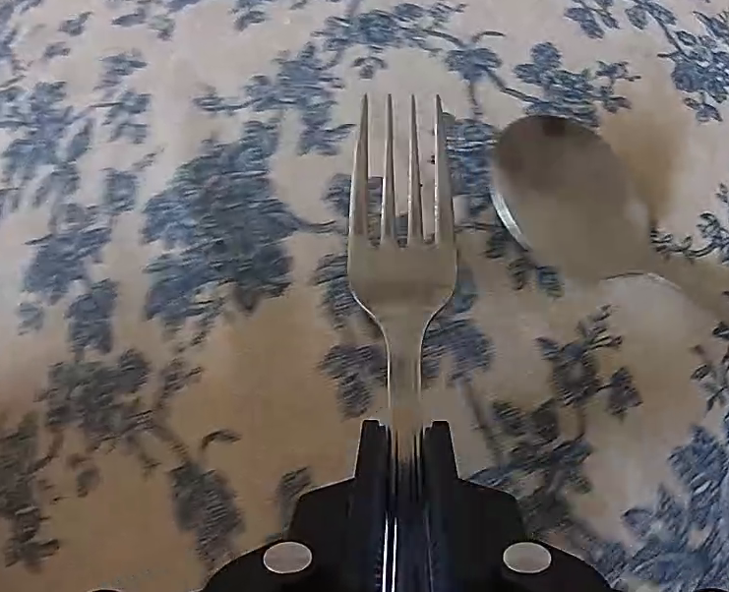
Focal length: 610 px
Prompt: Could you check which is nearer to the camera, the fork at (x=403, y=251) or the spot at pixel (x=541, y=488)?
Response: spot at pixel (x=541, y=488)

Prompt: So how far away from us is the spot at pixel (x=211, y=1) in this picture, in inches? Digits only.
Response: 9.0

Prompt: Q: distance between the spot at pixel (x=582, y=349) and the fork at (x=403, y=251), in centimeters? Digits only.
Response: 5.3

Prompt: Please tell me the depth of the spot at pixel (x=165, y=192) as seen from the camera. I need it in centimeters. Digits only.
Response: 18.6

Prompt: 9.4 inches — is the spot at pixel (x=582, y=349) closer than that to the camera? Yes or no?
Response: yes

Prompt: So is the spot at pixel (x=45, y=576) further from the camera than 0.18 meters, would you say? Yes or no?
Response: no

